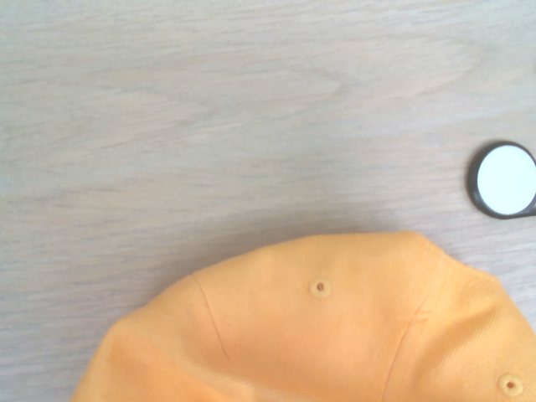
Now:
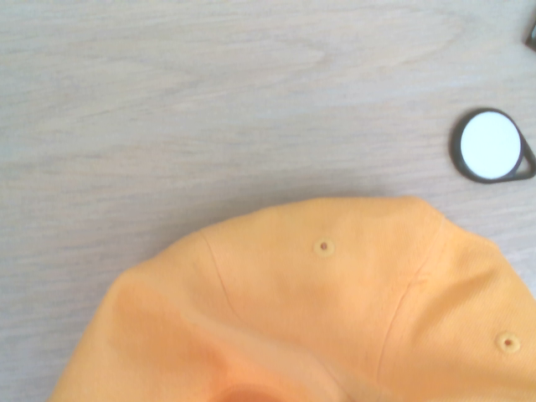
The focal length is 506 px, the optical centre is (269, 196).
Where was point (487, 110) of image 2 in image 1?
[505, 143]
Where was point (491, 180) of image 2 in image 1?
[507, 216]
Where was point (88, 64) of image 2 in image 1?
[101, 96]
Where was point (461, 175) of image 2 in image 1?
[477, 210]
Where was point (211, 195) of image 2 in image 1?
[224, 228]
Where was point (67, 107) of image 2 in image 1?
[80, 140]
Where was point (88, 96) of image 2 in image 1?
[101, 128]
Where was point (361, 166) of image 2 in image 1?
[376, 199]
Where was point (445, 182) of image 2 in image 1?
[461, 215]
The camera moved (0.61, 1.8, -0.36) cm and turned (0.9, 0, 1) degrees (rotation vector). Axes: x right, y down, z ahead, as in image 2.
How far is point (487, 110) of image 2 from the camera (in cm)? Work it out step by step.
Same point in image 1: (505, 143)
Lens distortion: small
With the camera's turn undone = (505, 143) rotated by (-0.9, 0, -1) degrees = (504, 147)
Shift in y = 147 - 110 = 37 px
Pixels from centre = 147 - 196 = -49 px
Depth = (focal length * move down - pixels from centre * move ahead) / shift = (506 * 1.8 - (-49) * (-0.36)) / 37 = (910.8 - 17.64) / 37 = 893.16 / 37 = 24.1 cm
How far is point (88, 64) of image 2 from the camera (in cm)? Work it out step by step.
Same point in image 1: (101, 96)
Lens distortion: small
With the camera's turn undone = (101, 96) rotated by (-0.9, 0, -1) degrees = (100, 107)
Shift in y = 107 - 64 = 43 px
Pixels from centre = 107 - 196 = -89 px
Depth = (focal length * move down - pixels from centre * move ahead) / shift = (506 * 1.8 - (-89) * (-0.36)) / 43 = (910.8 - 32.04) / 43 = 878.76 / 43 = 20.4 cm
